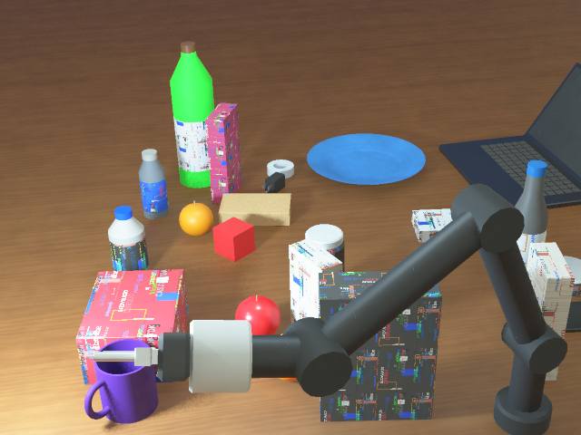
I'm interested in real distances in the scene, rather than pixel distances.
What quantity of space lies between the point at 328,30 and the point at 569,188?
4.251 feet

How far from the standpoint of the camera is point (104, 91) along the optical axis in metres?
2.279

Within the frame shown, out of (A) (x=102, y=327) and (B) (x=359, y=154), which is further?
(B) (x=359, y=154)

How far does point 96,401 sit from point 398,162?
3.062 ft

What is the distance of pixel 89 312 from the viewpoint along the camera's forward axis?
1.213m

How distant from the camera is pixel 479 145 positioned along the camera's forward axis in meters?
1.879

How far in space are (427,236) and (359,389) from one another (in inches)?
19.81

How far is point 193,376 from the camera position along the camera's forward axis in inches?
31.25

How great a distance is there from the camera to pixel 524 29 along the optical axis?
270.3cm

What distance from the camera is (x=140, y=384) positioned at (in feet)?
3.628

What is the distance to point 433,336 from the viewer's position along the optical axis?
3.440 feet

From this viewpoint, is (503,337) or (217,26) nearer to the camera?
(503,337)

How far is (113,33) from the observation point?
109.02 inches

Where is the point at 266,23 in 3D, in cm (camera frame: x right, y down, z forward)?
(-8.6, -69.3, 284.0)

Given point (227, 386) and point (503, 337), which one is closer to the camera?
point (227, 386)

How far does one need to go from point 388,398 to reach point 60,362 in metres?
0.517

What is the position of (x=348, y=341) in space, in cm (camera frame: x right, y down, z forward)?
(6.0, 12.9, 83.3)
